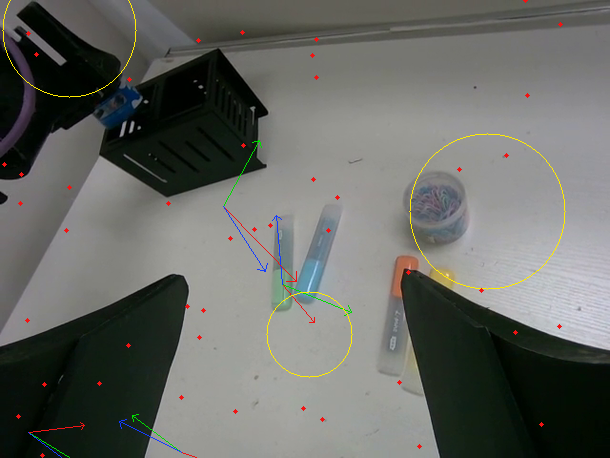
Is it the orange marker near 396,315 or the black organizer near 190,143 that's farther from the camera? black organizer
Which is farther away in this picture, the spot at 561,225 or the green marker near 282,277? green marker near 282,277
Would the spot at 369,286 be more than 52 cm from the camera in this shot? No
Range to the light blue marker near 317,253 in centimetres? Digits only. 44
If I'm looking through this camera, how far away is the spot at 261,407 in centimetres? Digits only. 40
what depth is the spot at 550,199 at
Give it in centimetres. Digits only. 36
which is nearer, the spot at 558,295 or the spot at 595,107 spot at 558,295
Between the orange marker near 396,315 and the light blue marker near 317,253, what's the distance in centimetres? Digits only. 11
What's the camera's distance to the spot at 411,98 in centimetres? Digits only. 48
